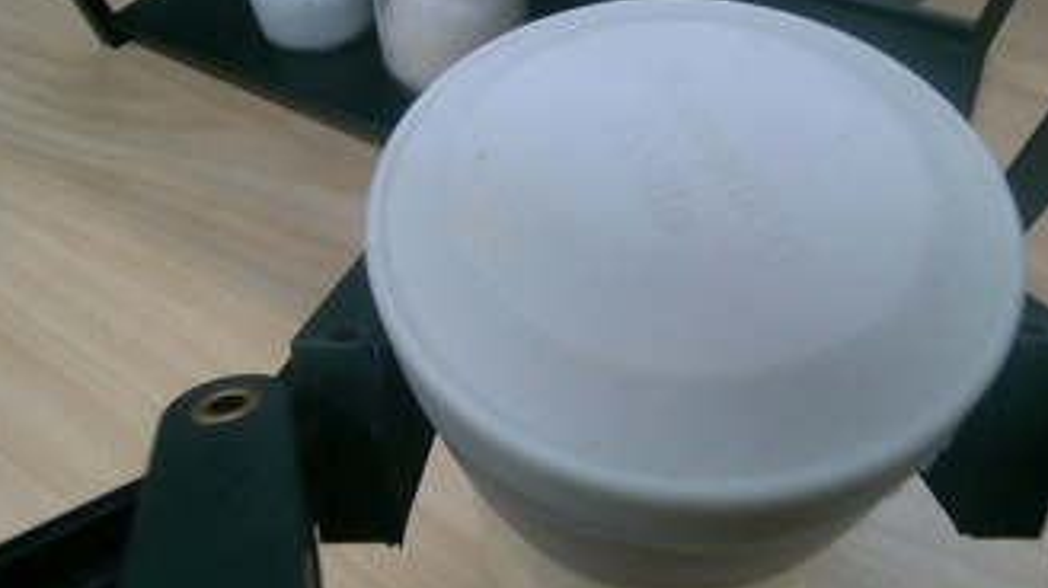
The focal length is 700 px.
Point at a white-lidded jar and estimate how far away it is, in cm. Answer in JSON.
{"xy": [694, 260], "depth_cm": 6.3}
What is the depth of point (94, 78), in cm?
32.7
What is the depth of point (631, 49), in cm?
8.1
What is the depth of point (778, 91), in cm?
7.6
